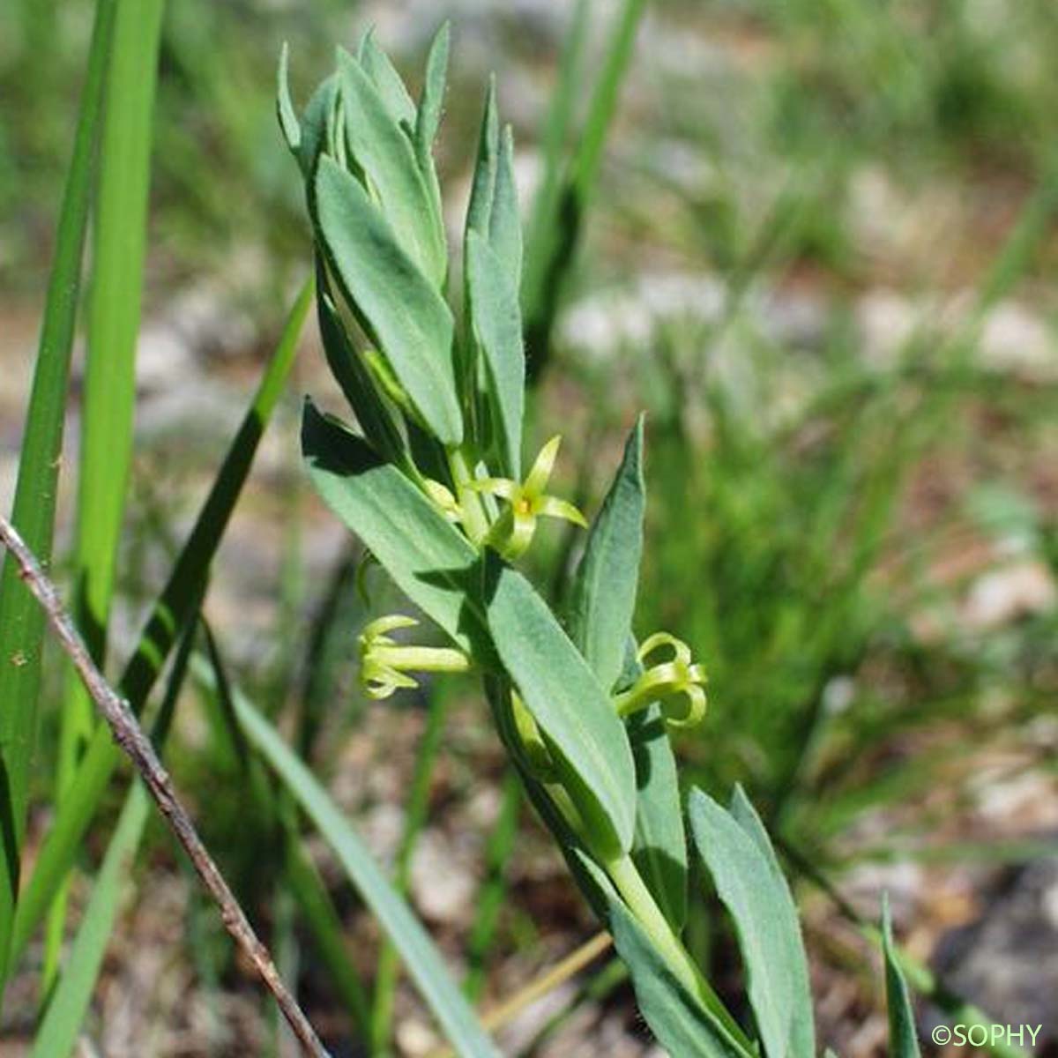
- Tell me the distance from the viewpoint to the small yellow flower @ 525,503.
(1) 27 centimetres
(2) 10 centimetres
(3) 19 centimetres
(4) 14 centimetres
- (1) 27 centimetres
- How wide is the small yellow flower @ 525,503, for grasping purposes? Measure in centimetres. No need to be exact.
- 1 centimetre.
